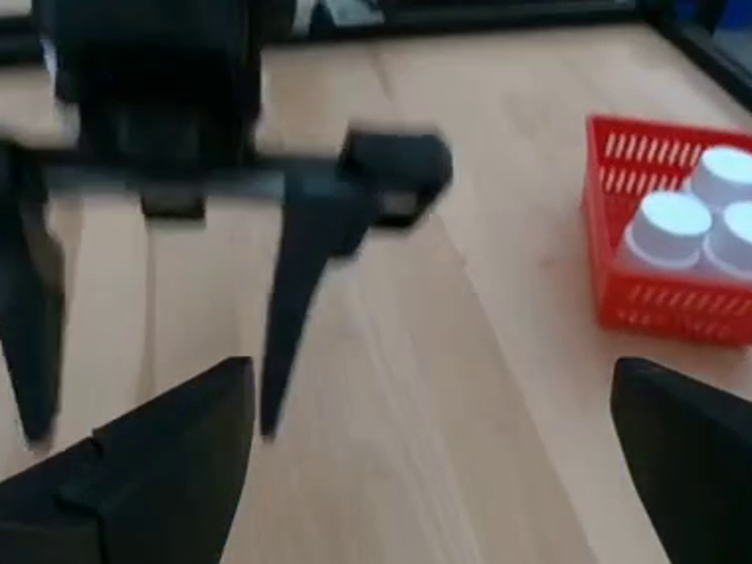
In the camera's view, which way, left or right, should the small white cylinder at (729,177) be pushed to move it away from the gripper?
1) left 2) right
2
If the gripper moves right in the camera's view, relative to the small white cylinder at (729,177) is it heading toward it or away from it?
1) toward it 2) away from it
1
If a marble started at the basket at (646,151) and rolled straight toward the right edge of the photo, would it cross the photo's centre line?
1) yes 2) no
2
